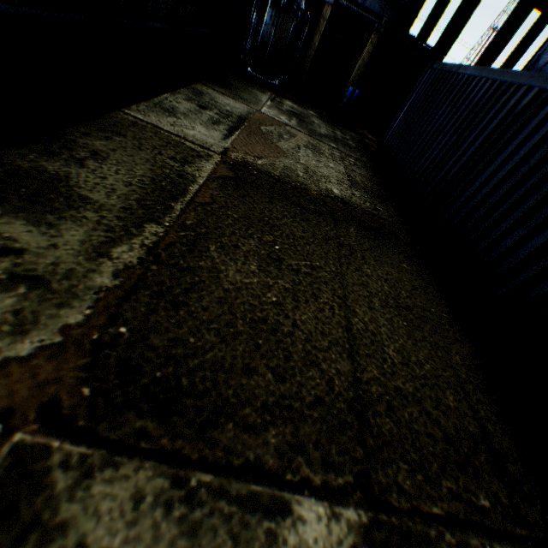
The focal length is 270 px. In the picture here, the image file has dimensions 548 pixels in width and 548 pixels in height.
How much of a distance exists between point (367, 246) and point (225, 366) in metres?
3.35

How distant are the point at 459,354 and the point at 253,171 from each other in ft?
13.8

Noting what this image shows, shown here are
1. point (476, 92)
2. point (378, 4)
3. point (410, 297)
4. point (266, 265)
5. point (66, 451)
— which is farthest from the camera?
point (378, 4)

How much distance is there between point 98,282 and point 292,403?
1.83 meters

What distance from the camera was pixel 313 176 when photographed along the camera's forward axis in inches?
236

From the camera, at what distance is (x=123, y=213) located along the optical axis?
2.89 meters

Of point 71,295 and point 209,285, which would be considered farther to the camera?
point 209,285

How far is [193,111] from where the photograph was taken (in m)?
6.00

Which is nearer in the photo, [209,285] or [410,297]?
[209,285]

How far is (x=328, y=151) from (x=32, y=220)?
739cm

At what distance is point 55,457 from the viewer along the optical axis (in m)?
1.42

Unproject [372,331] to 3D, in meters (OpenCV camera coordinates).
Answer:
(1.10, 0.65, 3.08)

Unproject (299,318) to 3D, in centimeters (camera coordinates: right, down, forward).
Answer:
(26, 46, 279)

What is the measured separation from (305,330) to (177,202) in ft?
7.22

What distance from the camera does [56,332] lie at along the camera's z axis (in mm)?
1836

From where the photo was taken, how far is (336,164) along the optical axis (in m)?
7.38

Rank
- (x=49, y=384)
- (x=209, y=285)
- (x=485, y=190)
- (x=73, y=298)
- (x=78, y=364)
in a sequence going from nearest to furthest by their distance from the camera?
(x=49, y=384)
(x=78, y=364)
(x=73, y=298)
(x=209, y=285)
(x=485, y=190)

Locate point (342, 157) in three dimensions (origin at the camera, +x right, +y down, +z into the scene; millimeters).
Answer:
(2034, -3492, 8188)

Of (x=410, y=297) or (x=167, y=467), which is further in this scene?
(x=410, y=297)

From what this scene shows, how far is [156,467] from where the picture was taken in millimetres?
1545

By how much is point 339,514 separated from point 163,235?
2736 mm

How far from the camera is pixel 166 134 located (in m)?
4.64

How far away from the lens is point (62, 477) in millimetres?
1379
